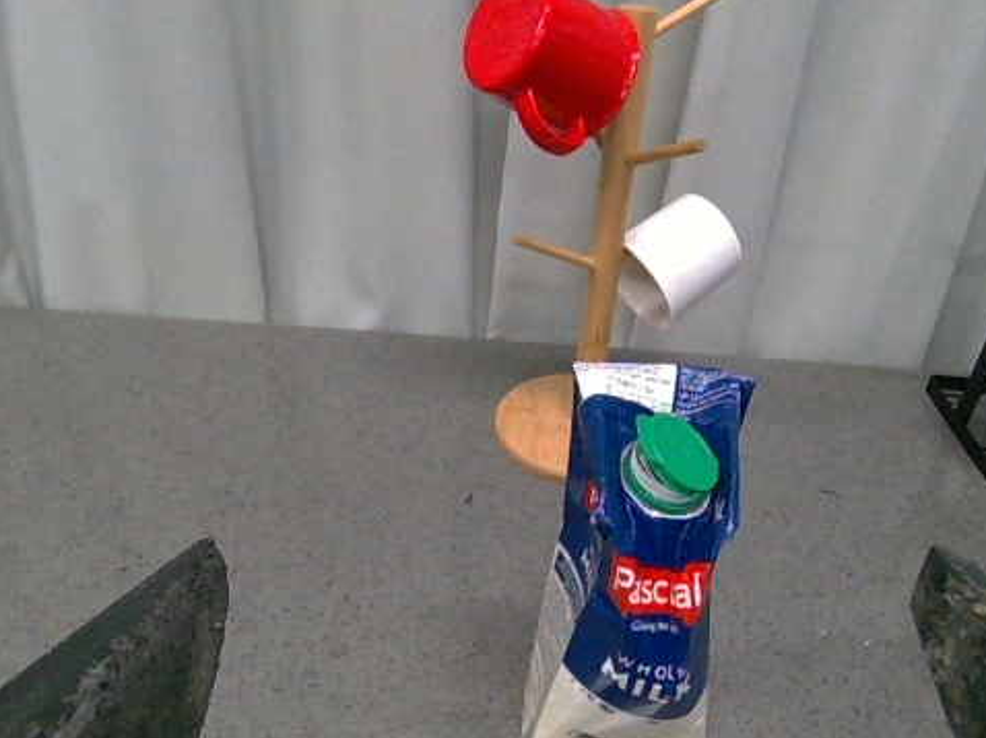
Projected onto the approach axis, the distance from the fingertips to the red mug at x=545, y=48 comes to 37cm.
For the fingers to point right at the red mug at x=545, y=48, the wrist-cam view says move up.
